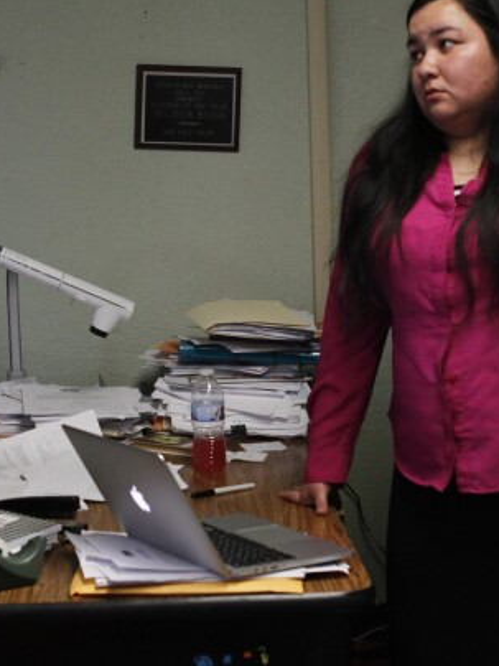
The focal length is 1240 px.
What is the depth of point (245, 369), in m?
2.70
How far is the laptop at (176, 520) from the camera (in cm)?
160.7
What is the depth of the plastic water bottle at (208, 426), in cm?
217.4
